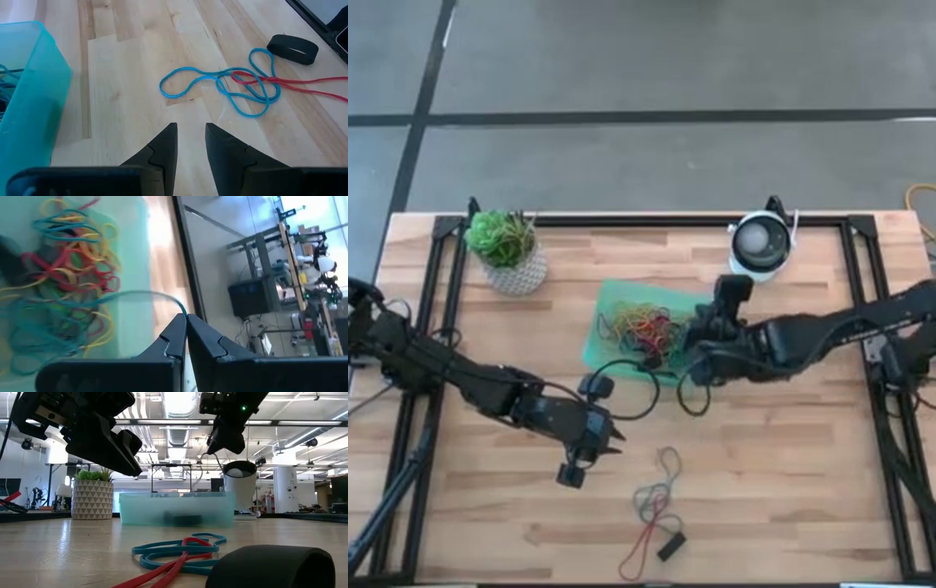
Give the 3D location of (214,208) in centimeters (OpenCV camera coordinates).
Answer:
(64.7, -131.4, 275.6)

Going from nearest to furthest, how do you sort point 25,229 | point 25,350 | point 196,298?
point 25,350
point 25,229
point 196,298

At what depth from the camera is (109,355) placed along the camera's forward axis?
0.250 meters

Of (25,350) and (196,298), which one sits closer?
(25,350)

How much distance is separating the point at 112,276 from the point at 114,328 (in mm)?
77

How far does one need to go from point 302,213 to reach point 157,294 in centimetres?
431.8

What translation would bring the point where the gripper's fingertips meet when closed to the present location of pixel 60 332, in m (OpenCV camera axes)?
(-0.138, 0.026, 0.091)

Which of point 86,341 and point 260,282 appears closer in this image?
point 86,341

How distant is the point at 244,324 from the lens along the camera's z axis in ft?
8.930

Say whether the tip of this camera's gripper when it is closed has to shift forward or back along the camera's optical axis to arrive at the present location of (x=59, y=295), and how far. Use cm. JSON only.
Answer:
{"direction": "forward", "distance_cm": 9.3}

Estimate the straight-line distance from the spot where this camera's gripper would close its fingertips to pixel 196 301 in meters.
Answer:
0.324

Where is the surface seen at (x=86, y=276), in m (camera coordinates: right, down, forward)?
(-0.112, -0.022, 0.229)

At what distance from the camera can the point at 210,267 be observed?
7.469ft

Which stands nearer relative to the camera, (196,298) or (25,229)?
(25,229)

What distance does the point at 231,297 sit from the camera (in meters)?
2.507

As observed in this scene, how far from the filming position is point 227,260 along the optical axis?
2.739 m

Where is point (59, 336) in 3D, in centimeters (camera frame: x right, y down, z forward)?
(-12.8, 4.9, 19.9)

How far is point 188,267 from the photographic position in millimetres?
436

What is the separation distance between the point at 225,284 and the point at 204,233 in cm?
74.4

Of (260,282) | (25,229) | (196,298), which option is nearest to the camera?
(25,229)

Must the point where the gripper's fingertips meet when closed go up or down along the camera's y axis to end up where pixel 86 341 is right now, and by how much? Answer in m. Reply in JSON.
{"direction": "down", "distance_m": 0.043}

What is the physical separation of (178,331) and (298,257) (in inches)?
125.56

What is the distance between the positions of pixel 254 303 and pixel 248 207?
252.8 cm

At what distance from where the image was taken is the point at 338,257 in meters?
3.219

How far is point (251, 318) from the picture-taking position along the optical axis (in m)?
2.919

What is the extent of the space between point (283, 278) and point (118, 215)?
103.38 inches

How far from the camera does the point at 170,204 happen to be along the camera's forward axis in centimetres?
44.0
